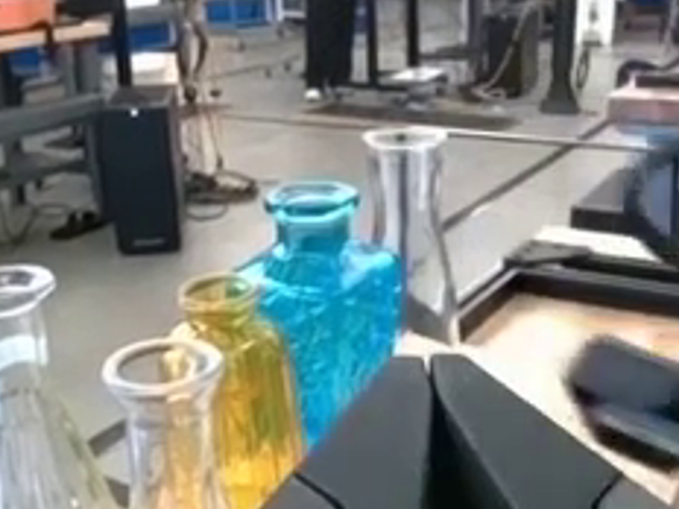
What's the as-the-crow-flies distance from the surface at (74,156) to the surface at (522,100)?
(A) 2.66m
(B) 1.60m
A
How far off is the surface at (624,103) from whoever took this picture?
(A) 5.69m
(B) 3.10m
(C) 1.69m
C
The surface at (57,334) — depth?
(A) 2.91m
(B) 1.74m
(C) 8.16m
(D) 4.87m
A
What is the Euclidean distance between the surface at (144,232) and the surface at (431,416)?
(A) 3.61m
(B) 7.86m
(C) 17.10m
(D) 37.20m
A
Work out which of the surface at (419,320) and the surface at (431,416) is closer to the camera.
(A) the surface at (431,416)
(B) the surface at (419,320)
A
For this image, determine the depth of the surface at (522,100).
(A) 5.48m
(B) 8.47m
A
